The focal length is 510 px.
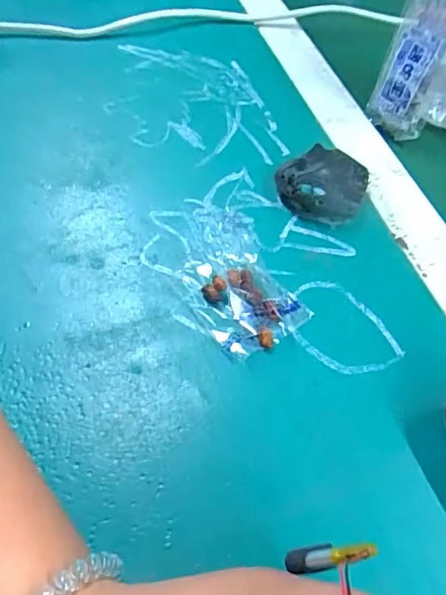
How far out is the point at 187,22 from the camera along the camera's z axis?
468mm

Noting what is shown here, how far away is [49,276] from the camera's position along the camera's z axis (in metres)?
0.31

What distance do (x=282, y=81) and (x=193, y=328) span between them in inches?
9.74

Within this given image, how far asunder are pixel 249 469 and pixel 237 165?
21.4 centimetres

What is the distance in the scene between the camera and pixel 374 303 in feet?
0.99

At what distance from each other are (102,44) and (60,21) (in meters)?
0.04

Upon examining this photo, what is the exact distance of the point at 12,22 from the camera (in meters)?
0.45

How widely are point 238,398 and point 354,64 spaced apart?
0.39m

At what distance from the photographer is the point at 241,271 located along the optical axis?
30.9cm

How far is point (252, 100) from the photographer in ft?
1.34

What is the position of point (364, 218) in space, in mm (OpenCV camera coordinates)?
(93, -52, 335)

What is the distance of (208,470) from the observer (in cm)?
24.7

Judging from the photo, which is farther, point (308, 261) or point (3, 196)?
point (3, 196)

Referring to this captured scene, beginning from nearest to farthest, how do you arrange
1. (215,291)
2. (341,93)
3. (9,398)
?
(9,398), (215,291), (341,93)

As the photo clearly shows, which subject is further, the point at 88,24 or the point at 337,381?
the point at 88,24

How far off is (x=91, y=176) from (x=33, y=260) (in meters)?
0.08

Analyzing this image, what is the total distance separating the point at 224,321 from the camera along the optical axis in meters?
0.29

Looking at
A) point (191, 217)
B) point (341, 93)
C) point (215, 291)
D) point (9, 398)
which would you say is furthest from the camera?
point (341, 93)

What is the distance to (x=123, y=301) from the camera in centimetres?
30.3

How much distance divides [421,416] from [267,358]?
8.6 centimetres

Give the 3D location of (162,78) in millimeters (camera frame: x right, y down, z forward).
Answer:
(-48, -176, 424)

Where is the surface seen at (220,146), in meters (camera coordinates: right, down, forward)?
(-0.001, -0.109, 0.378)

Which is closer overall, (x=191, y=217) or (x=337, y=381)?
(x=337, y=381)
